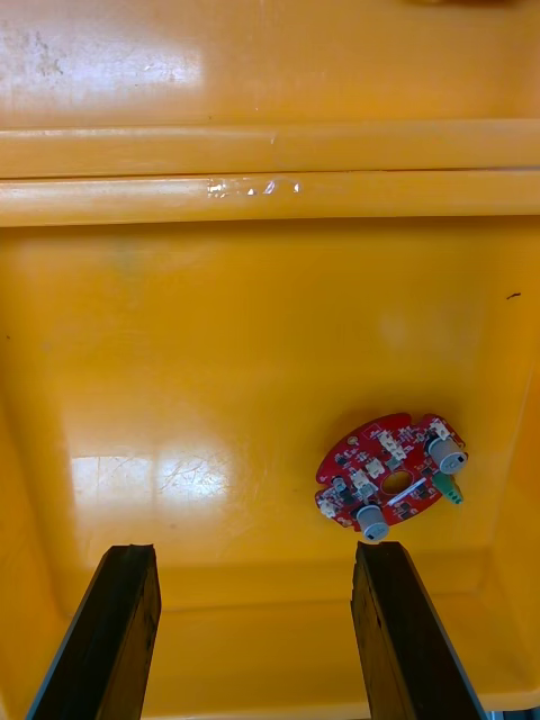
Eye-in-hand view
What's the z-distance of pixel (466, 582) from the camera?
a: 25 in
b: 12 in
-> b: 12 in
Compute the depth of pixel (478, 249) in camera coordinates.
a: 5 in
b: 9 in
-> b: 9 in
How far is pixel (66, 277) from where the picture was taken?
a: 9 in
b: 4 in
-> a: 9 in
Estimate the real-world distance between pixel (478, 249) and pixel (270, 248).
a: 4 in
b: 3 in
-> a: 4 in
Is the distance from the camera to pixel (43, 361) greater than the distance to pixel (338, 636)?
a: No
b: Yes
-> a: No
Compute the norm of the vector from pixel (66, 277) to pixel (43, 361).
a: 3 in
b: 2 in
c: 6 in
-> b: 2 in
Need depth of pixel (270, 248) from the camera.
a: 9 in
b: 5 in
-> a: 9 in
